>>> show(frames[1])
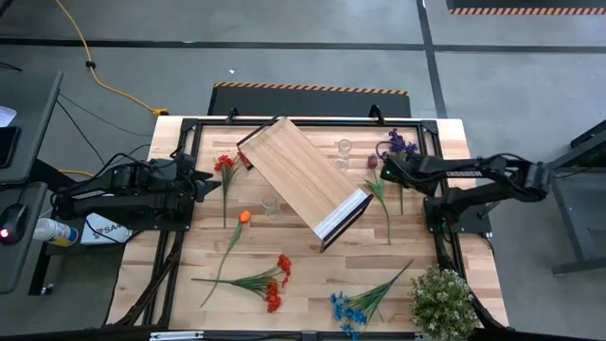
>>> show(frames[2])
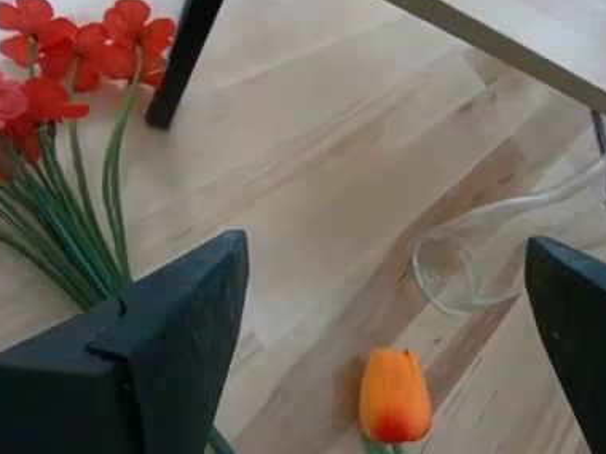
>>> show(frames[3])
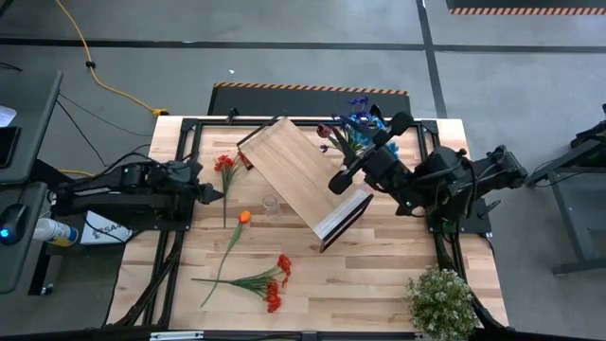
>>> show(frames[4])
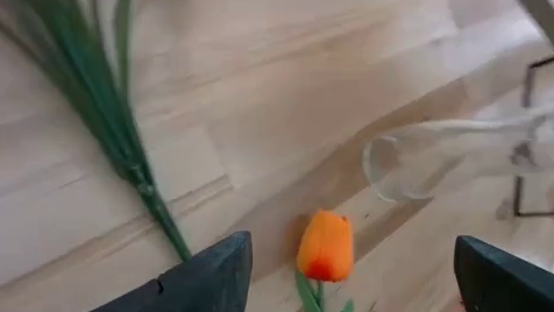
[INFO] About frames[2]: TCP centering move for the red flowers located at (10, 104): Left: 5.6 inches / up: 0.5 inches
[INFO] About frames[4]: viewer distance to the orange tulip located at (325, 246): 9.2 inches
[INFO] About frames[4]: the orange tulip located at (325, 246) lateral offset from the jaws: Left: 0.4 inches
